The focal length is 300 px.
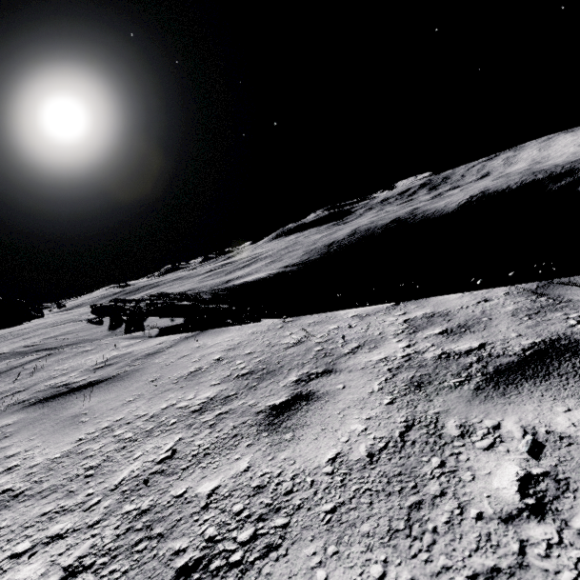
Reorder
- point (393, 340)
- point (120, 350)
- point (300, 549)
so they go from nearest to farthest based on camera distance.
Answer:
1. point (300, 549)
2. point (393, 340)
3. point (120, 350)

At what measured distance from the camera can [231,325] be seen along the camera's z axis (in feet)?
34.0

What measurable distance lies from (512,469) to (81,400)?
3354 millimetres

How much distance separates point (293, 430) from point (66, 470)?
132 centimetres

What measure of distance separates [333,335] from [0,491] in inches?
95.5

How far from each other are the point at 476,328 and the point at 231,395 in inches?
70.7

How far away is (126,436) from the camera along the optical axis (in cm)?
193

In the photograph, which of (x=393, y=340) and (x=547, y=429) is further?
(x=393, y=340)

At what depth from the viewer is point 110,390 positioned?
2.96 m

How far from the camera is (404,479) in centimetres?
102

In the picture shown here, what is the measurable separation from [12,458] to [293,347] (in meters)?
2.16

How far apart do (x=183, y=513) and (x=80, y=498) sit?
25.2 inches

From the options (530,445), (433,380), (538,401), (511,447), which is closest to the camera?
(530,445)

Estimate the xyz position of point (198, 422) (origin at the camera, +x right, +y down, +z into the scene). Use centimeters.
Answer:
(-56, 81, 186)

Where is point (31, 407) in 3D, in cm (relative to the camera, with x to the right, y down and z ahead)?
(-264, 120, 309)

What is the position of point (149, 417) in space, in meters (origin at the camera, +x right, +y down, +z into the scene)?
(-1.00, 0.91, 2.15)

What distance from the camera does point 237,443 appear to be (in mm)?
1505

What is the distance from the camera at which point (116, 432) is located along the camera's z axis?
79.9 inches

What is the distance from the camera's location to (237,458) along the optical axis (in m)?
1.38

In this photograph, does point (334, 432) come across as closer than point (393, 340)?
Yes

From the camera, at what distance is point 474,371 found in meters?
1.59

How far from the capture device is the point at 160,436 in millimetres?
1802
